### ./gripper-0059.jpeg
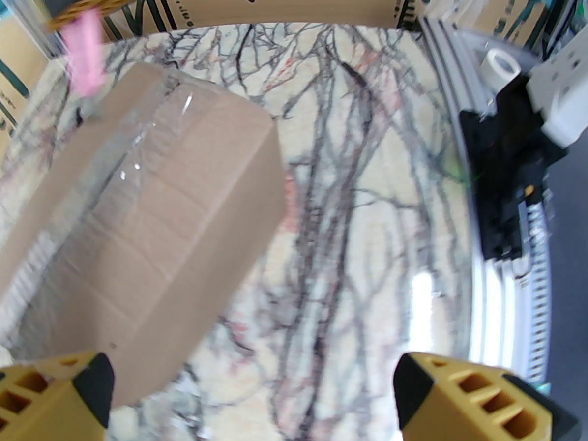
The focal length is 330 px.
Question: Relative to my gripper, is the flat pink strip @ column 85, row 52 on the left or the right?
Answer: left

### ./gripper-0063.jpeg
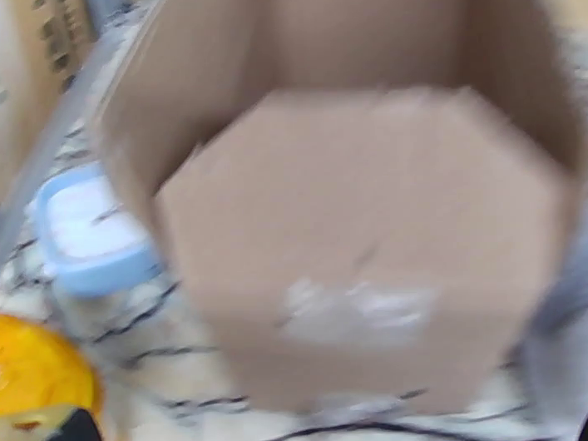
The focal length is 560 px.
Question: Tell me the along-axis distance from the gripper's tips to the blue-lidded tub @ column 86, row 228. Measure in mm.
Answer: approximately 240mm

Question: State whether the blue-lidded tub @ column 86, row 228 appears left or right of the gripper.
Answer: left

